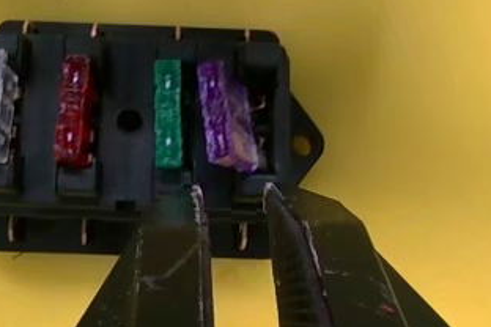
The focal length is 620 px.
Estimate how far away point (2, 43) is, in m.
0.12
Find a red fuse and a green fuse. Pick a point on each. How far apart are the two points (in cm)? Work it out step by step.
Red fuse: pixel (77, 90), depth ≈ 12.3 cm
Green fuse: pixel (169, 134), depth ≈ 12.4 cm
Difference across the image ≈ 2.0 cm
Depth difference = 12.4 - 12.3 = 0.1 cm
Distance = √(difference across the image² + depth difference²) = √(2.0² + 0.1²) = 2.0 cm
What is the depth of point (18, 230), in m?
0.13
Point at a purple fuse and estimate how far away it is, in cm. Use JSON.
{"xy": [232, 148], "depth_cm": 11.7}
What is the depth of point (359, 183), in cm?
13.8
